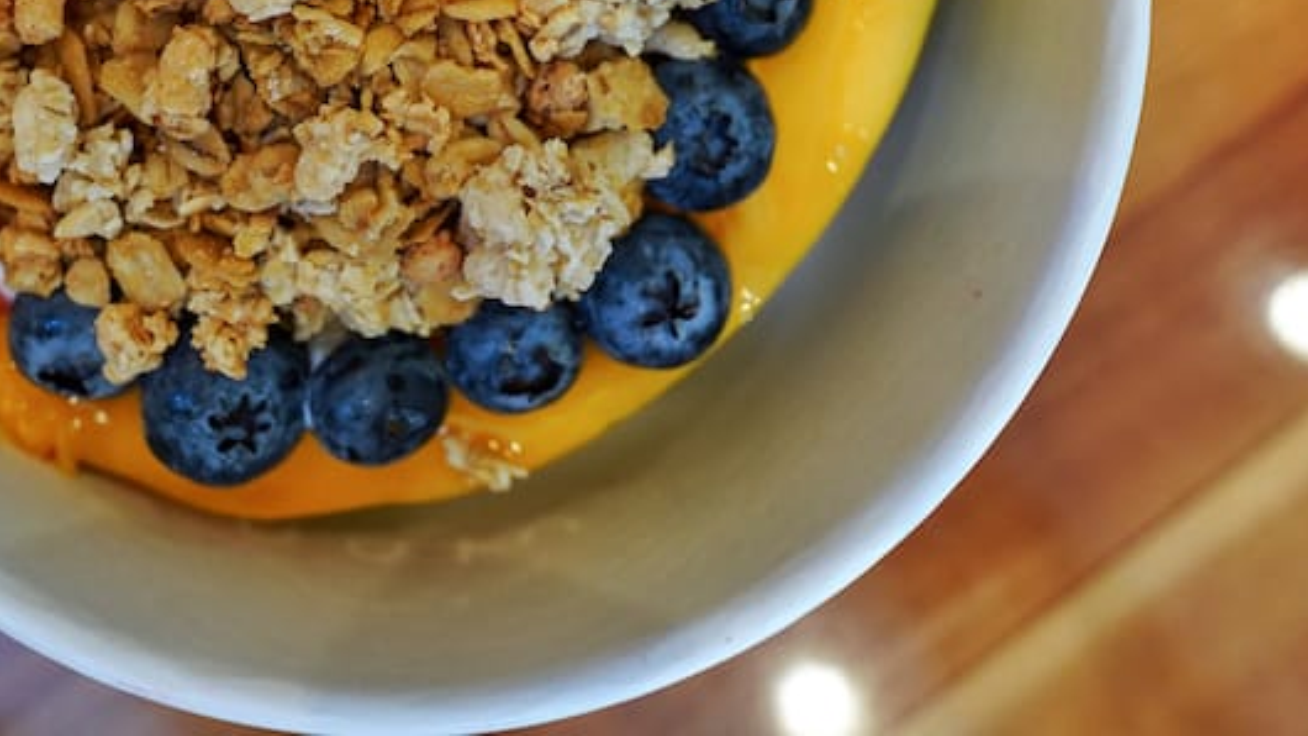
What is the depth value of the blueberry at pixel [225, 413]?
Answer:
254 millimetres.
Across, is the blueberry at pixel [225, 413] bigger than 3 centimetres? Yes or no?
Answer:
No.
